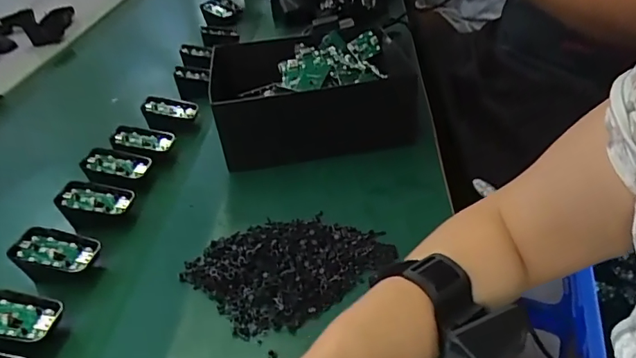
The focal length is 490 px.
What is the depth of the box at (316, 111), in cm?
64.0
